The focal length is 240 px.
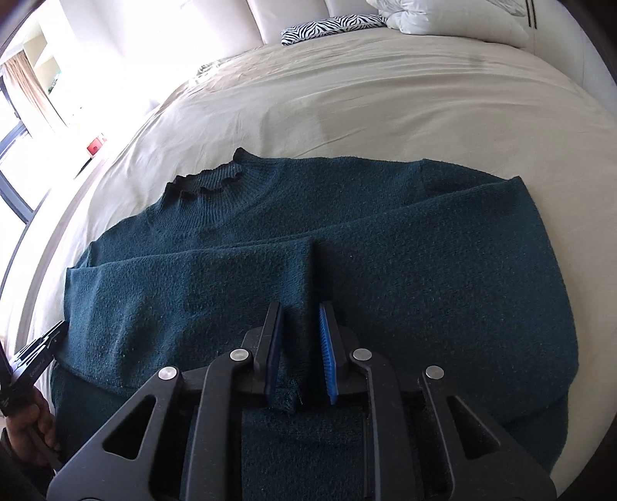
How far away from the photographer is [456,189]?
0.466 ft

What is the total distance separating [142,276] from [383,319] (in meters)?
0.190

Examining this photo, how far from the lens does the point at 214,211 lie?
0.659 feet

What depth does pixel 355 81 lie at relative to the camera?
29.7cm

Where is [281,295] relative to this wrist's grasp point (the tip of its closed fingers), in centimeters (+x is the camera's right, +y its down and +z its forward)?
(-1.4, -1.1, 0.1)

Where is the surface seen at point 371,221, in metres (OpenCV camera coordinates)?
(0.042, -0.018, 0.147)

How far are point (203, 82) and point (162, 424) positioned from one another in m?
1.168

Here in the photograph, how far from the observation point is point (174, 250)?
192 mm

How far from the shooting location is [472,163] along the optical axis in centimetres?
15.0

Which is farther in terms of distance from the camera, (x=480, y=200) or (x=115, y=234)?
(x=115, y=234)

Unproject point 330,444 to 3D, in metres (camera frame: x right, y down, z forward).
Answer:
(0.012, 0.090, 0.082)

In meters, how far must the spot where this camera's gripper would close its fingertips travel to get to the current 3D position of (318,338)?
0.019

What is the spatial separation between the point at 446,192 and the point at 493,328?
0.320 ft

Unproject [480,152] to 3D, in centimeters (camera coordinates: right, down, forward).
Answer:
(15.3, -8.4, 15.4)

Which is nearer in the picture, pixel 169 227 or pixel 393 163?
pixel 393 163

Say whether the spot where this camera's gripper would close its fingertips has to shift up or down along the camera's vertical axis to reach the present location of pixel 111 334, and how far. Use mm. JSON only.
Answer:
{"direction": "down", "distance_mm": 38}

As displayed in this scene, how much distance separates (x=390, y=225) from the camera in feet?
0.461

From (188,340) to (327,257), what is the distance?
100mm

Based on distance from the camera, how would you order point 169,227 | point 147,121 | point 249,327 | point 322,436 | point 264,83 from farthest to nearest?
1. point 147,121
2. point 264,83
3. point 169,227
4. point 249,327
5. point 322,436

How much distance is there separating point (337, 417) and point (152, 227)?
0.247m

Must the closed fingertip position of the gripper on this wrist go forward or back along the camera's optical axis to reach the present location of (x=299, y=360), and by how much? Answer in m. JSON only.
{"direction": "back", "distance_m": 0.024}

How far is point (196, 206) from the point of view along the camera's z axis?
0.215m

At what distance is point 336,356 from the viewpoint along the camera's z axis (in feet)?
0.252

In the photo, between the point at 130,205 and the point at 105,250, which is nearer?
the point at 105,250

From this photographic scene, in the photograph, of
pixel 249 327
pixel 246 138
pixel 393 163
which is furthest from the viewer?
pixel 246 138

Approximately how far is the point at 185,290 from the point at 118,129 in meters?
2.057

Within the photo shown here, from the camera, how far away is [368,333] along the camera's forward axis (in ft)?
0.366
